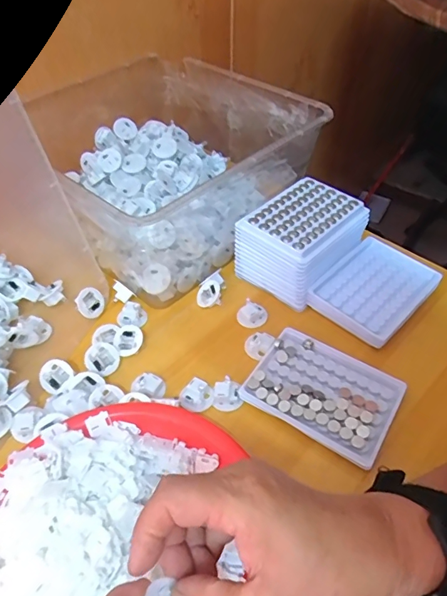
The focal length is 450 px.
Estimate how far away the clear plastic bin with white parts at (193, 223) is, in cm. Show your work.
Endpoints: (81, 227), (333, 111)
Actual size ~ 34.9 cm
Size in the image = sqrt((333 - 81)**2 + (227 - 111)**2) = 277 px
Depth = focal length * actual size / size in the image = 450 * 34.9 / 277 = 56.7 cm
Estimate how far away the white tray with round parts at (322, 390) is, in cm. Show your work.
Endpoints: (258, 363), (389, 428)
Actual size ~ 13.7 cm
Size in the image = sqrt((389 - 258)**2 + (428 - 363)**2) = 146 px
Depth = focal length * actual size / size in the image = 450 * 13.7 / 146 = 42.2 cm
